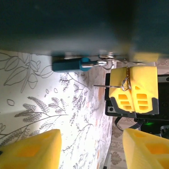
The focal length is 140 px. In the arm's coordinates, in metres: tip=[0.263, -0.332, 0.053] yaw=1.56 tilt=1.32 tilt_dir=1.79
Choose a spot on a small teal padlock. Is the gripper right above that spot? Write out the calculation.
Small teal padlock: at (66, 65)
Where the gripper would land: (42, 127)
Gap right in the picture ≈ 0.017 m
Gap up in the picture ≈ 0.046 m
Picture right, in the arm's axes = (cos(yaw), sin(yaw)) = (cos(1.56), sin(1.56)) = (0.011, 1.000)
Picture up, in the arm's axes = (-sin(yaw), cos(yaw)) = (-1.000, 0.011)
Move = gap right × picture right + gap up × picture up = 0.017 × (0.011, 1.000) + 0.046 × (-1.000, 0.011) = (-0.046, 0.018) m
Goal = tip + move = (0.263, -0.332) + (-0.046, 0.018) = (0.217, -0.314) m
Length of the move = √((-0.046)² + 0.018²) = 0.049 m
Lined up (within 0.02 m)? 0.049 ≥ 0.02, so no
